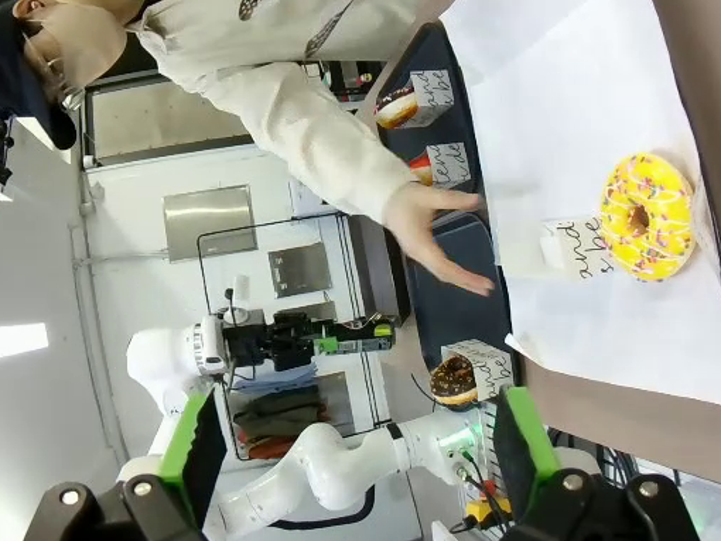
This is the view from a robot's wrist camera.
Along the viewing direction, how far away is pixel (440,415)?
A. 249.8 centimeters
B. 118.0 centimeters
B
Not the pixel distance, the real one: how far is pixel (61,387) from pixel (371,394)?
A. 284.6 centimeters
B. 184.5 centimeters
A
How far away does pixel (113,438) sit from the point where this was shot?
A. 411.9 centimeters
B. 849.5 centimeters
A
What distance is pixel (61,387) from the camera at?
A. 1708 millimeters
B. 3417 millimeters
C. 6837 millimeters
B
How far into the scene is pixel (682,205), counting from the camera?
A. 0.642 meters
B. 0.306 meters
B
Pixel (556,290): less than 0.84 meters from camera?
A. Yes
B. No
A
